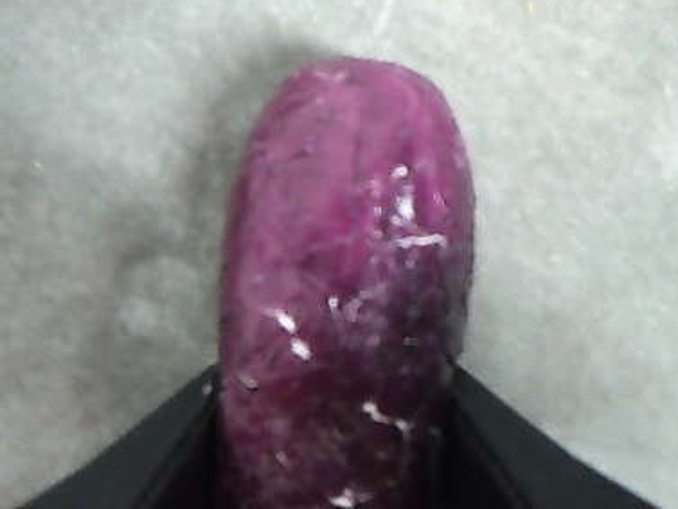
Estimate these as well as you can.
depth of the eggplant near <351, 258>
(A) 6.5 centimetres (B) 10.0 centimetres (C) 15.5 centimetres
(B) 10.0 centimetres
depth of the point at <590, 481>
(A) 5.1 centimetres (B) 9.2 centimetres (C) 16.7 centimetres
(B) 9.2 centimetres
depth of the point at <558, 63>
(A) 15.5 centimetres (B) 6.0 centimetres (C) 9.7 centimetres
(A) 15.5 centimetres
depth of the point at <437, 290>
(A) 7.5 centimetres (B) 5.3 centimetres (C) 3.7 centimetres (D) 10.6 centimetres
(D) 10.6 centimetres
depth of the point at <633, 375>
(A) 15.3 centimetres (B) 5.5 centimetres (C) 9.2 centimetres
(A) 15.3 centimetres
